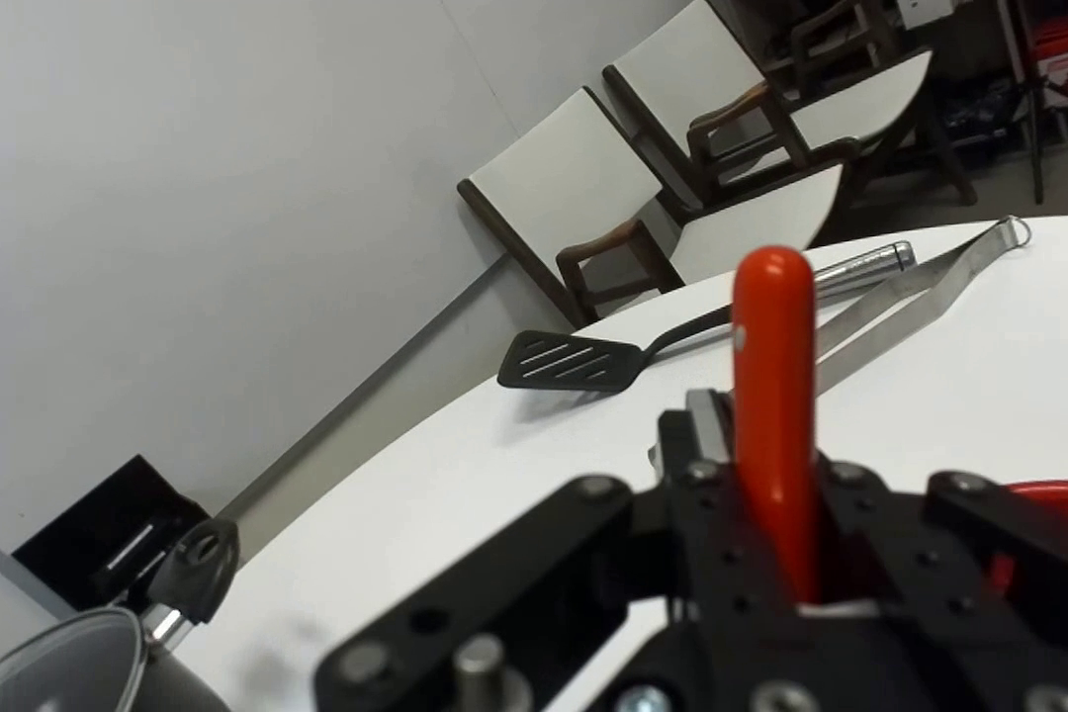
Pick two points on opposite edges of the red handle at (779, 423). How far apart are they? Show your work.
Physical size ~ 1.3 cm
Edge pixels: (735, 424), (813, 423)
Size in the image = sqrt((813 - 735)**2 + (424 - 423)**2) = 78 px
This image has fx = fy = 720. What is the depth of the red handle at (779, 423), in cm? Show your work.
Distance from the camera = focal length * physical size / size in the image = 720 * 1.3 / 78 = 12.0 cm
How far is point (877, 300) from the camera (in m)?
0.467
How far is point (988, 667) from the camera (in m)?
0.077
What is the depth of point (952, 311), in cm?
44.2
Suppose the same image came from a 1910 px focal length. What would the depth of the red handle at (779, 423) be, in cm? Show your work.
Distance from the camera = focal length * physical size / size in the image = 1910 * 1.3 / 78 = 31.8 cm
